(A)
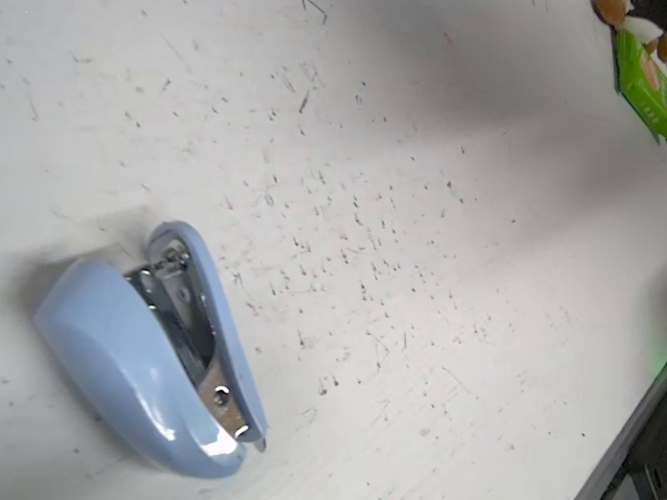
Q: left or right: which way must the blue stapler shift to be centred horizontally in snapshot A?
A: right
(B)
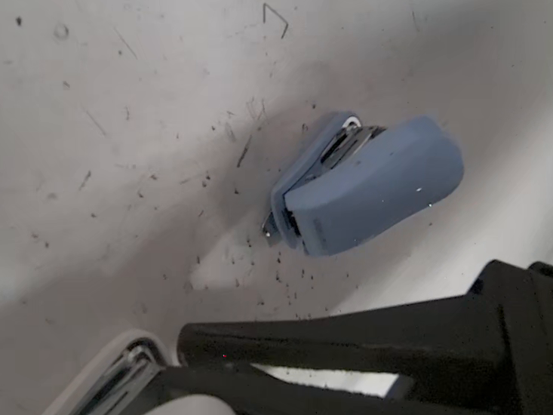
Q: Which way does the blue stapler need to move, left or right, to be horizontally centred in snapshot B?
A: left
